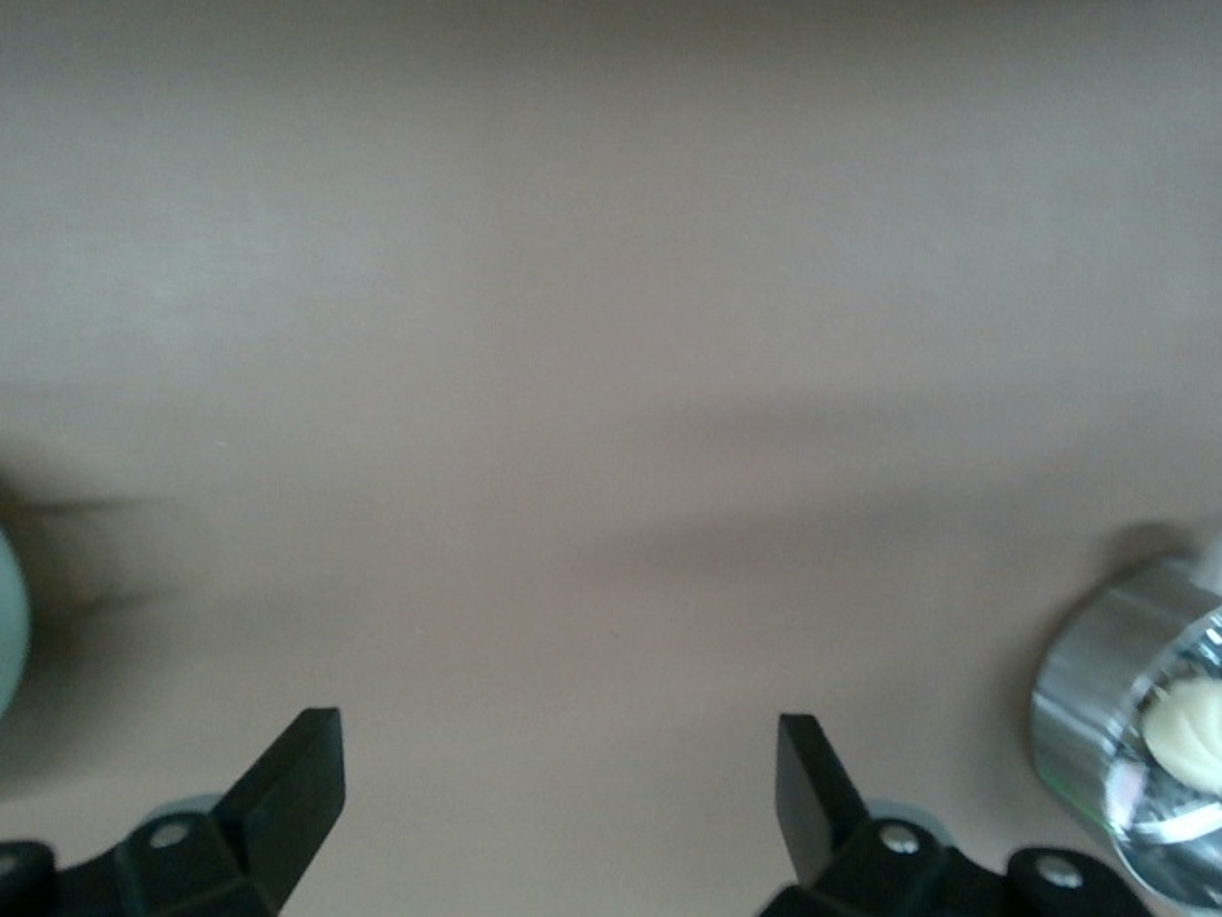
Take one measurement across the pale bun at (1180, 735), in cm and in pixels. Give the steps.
True size ≈ 7.4 cm
Edge pixels: (1180, 681), (1180, 782)
Size in the image = 782 - 681 = 101 px
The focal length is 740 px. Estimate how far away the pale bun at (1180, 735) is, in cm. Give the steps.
Depth = focal length · true size / size in the image = 740 · 7.4 / 101 = 54.2 cm
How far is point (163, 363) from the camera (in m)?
0.449
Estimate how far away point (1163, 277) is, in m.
0.503
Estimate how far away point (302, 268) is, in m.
0.447
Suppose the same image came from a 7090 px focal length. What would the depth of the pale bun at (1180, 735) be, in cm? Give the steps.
Depth = focal length · true size / size in the image = 7090 · 7.4 / 101 = 519.5 cm
